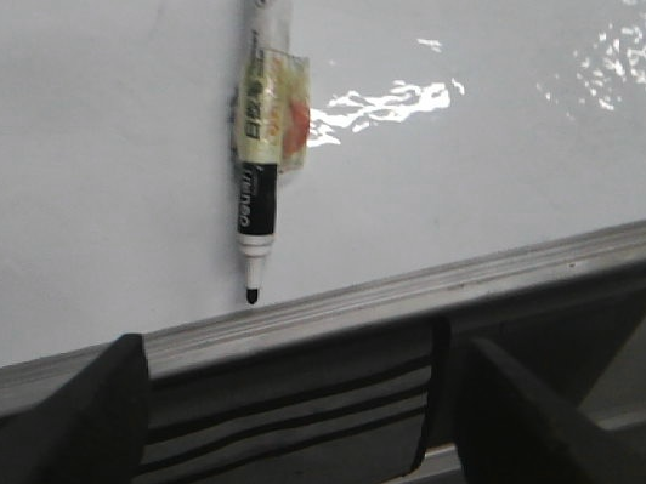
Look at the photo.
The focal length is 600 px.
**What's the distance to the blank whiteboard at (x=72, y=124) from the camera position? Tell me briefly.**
Depth: 22.6 cm.

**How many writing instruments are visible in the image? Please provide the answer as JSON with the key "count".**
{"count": 1}

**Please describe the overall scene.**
A glossy white surface with a metallic edge fills the upper part of the view, and bright reflections appear on its right side. A pen-like item with a dark tip, along with a piece of tape-like material, rests against the surface. Dark, blurred gripper fingers are visible along the bottom of the image.

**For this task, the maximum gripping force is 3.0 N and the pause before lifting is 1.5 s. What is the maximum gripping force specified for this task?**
The maximum gripping force is 3.0 N.

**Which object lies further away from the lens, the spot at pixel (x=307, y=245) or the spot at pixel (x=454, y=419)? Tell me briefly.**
the spot at pixel (x=307, y=245)

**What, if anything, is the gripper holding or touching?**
Nothing

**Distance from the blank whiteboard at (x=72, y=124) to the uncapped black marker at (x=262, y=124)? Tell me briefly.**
They're about 7.5 cm apart.

